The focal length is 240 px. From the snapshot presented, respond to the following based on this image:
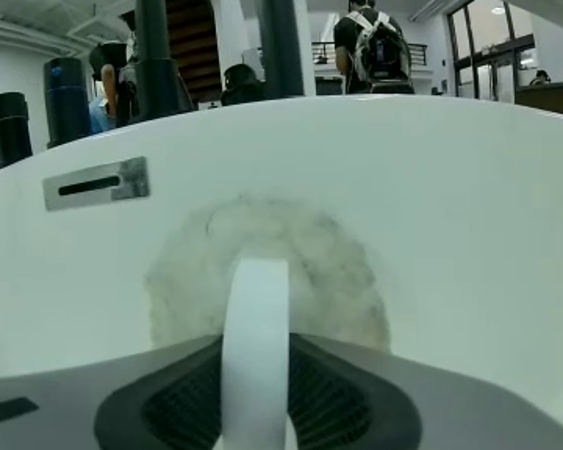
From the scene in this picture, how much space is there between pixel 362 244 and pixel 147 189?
0.361 feet

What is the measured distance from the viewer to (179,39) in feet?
9.122

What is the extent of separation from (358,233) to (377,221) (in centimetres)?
1.1

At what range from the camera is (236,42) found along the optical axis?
299.4 cm

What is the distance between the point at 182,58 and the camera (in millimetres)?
3108

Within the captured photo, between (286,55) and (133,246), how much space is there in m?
0.138

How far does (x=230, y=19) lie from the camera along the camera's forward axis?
2.643m

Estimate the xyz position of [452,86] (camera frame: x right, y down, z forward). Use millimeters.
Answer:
(5532, -4324, 6011)

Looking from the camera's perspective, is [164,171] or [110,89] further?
[110,89]

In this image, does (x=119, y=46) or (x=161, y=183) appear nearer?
(x=161, y=183)

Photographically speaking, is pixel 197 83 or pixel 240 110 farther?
pixel 197 83

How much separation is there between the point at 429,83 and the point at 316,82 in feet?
23.084

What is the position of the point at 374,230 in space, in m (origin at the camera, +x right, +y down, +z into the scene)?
(0.046, 0.003, 0.113)

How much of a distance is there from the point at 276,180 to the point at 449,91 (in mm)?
9186

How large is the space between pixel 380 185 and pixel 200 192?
87mm

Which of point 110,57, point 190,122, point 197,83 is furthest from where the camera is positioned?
point 197,83

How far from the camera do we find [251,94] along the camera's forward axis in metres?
1.476

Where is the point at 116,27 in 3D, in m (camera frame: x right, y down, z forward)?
(-2.300, -2.802, 2.268)

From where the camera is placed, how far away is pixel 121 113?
138.2 cm

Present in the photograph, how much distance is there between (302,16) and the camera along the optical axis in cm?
200.1

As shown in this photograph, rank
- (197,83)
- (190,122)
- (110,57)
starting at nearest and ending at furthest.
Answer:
1. (190,122)
2. (110,57)
3. (197,83)

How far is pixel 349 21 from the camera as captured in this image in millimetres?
1204

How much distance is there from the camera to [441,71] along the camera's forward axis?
20.283 ft
